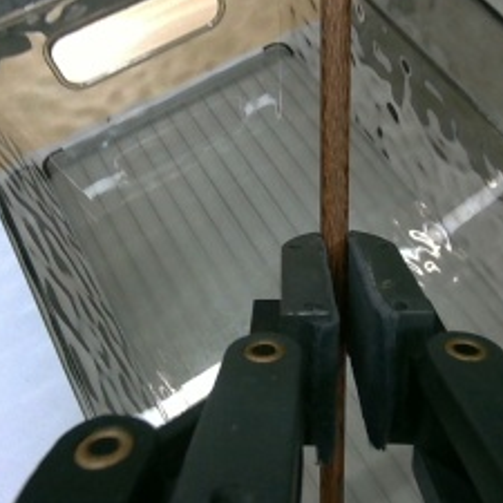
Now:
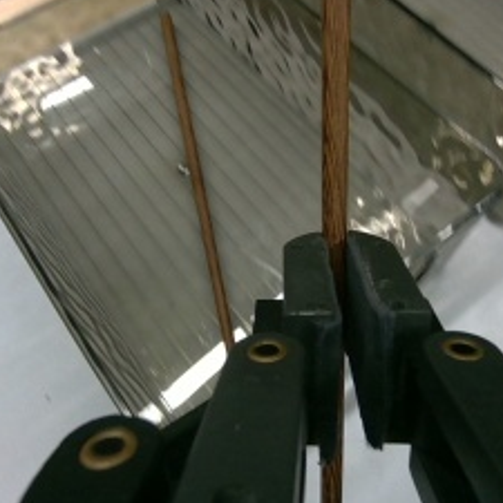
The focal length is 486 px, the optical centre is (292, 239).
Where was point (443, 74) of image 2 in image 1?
out of view
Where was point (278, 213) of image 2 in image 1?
hidden
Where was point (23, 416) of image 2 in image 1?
out of view
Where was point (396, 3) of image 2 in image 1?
out of view
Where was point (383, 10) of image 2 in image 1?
out of view
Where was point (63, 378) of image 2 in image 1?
out of view
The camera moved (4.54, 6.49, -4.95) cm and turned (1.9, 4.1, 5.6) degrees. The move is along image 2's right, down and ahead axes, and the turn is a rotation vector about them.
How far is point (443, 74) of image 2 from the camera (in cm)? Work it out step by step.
In image 1: out of view, so can't triangulate
Estimated depth ≈ 21.8 cm
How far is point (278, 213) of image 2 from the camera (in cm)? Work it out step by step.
In image 1: hidden, so can't triangulate
Estimated depth ≈ 25.4 cm
